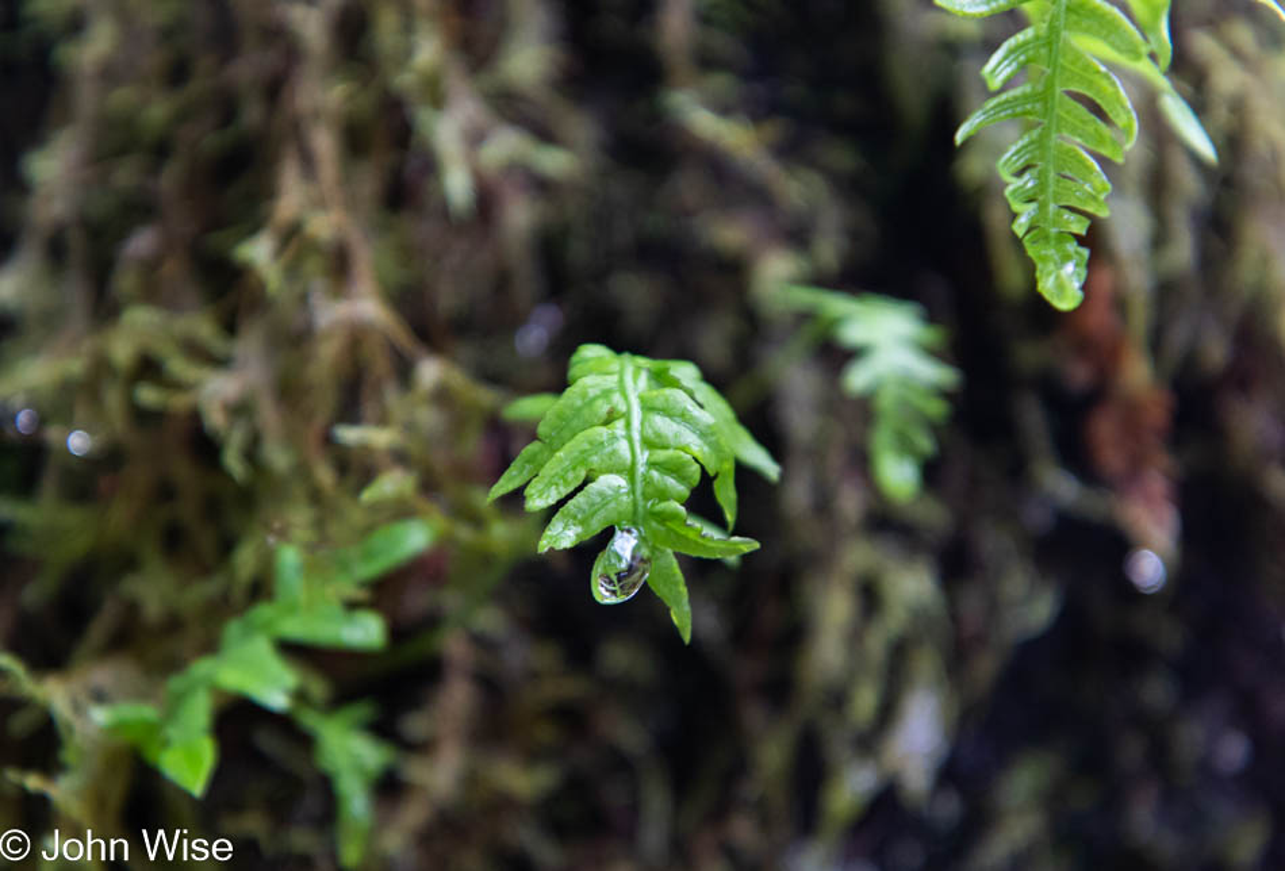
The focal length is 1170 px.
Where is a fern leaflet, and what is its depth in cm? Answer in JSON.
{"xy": [636, 469], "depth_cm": 10.0}
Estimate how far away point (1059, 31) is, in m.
0.100
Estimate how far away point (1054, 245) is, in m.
0.097
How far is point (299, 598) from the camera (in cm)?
13.2
